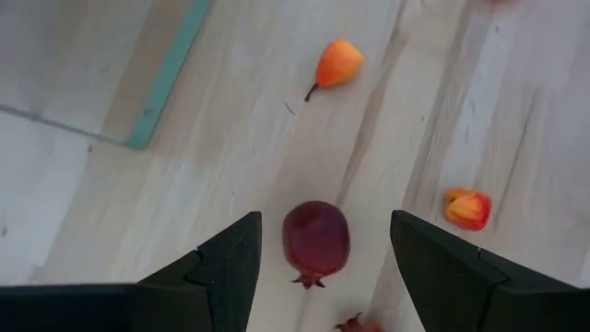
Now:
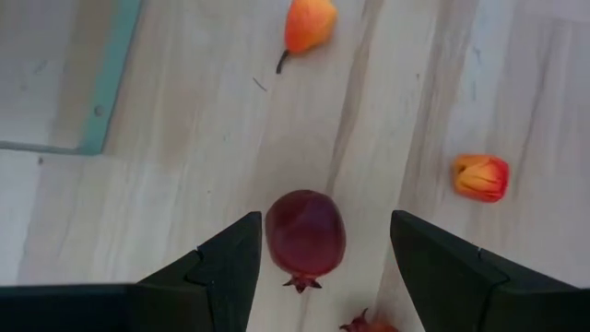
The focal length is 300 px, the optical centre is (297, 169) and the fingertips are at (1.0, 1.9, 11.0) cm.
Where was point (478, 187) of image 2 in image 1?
[465, 216]
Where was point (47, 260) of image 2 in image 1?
[79, 243]
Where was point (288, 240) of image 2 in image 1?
[302, 241]
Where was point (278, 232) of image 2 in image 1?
[295, 234]
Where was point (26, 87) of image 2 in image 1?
[89, 82]
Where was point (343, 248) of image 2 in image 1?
[348, 253]
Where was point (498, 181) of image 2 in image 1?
[481, 213]
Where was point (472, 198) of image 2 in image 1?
[459, 225]
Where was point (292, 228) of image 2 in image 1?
[307, 231]
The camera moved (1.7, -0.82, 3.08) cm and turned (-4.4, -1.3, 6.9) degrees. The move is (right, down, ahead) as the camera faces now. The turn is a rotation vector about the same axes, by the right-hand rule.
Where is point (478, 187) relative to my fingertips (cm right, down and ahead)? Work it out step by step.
Same point in image 1: (465, 216)
Lens distortion: small
Without the rotation = (465, 216) rotated by (4.4, 1.3, -6.9) degrees = (476, 172)
Parallax in y = 172 - 187 = -15 px
Pixels from centre = 172 - 169 = 3 px
Depth = (focal length * move down - pixels from centre * move ahead) / parallax = (300 * (-0.82) - 3 * 3.08) / (-15) = (-246 - 9.24) / (-15) = -255.24 / (-15) = 17.0 cm
Right of the camera: about 10.4 cm
Down from the camera: about 1.1 cm
Offset = (right, down, depth) - fingertips = (10.4, 1.1, 17.0) - (1.0, 1.9, 11.0) = (9.4, -0.8, 6.0) cm
Between the fingers? no
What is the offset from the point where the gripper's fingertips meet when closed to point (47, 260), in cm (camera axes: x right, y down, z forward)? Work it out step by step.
Same point in image 1: (79, 243)
Lens distortion: small
Without the rotation = (79, 243) rotated by (4.4, 1.3, -6.9) degrees = (102, 242)
Parallax in x = 102 - 47 = 55 px
Pixels from centre = 102 - 297 = -195 px
Depth = (focal length * move right - pixels from centre * move ahead) / parallax = (300 * 1.7 - (-195) * 3.08) / 55 = (510 - (-600.6)) / 55 = 1110.6 / 55 = 20.2 cm
Right of the camera: about -17.1 cm
Down from the camera: about 6.2 cm
Offset = (right, down, depth) - fingertips = (-17.1, 6.2, 20.2) - (1.0, 1.9, 11.0) = (-18.1, 4.3, 9.2) cm
Between the fingers? no
